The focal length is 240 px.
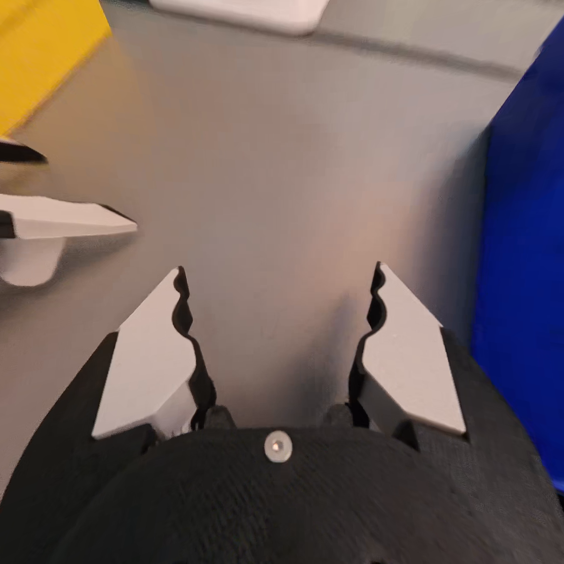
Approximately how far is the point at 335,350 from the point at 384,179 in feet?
0.504

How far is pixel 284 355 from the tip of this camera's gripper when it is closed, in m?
0.063

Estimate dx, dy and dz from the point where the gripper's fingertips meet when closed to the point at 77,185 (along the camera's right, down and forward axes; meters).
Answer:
(-0.175, -0.070, 0.052)

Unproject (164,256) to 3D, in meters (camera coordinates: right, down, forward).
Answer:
(-0.090, -0.020, 0.183)

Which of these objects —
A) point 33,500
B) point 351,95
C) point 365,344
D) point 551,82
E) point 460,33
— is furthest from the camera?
point 460,33

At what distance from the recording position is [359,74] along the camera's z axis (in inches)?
9.98

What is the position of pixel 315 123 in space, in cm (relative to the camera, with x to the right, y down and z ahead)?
(3.2, -15.4, 23.0)

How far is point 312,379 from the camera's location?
153mm

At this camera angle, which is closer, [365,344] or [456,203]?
[365,344]

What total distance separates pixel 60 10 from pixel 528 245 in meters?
0.433

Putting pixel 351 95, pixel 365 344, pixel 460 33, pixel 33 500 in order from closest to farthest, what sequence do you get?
pixel 33 500 < pixel 365 344 < pixel 351 95 < pixel 460 33

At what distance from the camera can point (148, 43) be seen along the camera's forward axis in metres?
0.272

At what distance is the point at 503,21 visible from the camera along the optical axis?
0.285 metres

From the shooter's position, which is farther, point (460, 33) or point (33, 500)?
point (460, 33)

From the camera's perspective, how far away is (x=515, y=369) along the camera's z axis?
0.118m

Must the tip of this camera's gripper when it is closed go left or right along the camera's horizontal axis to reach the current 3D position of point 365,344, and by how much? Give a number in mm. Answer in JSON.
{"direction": "right", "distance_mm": 29}

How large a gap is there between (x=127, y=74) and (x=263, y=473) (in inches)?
14.58

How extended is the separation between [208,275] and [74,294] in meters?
0.097

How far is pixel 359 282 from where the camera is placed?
0.176 meters

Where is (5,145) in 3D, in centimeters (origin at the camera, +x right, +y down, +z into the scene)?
(-20.7, -10.2, 17.7)

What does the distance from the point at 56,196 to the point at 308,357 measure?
0.810 feet

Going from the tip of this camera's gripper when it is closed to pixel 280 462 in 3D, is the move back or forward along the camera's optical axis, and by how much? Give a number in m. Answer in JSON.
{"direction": "back", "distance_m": 0.103}

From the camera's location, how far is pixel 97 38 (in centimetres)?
26.3

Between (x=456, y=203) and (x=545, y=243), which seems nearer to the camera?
(x=545, y=243)

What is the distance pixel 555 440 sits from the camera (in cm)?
9.3

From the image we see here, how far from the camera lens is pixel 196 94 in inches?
9.56

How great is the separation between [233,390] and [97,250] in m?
0.150
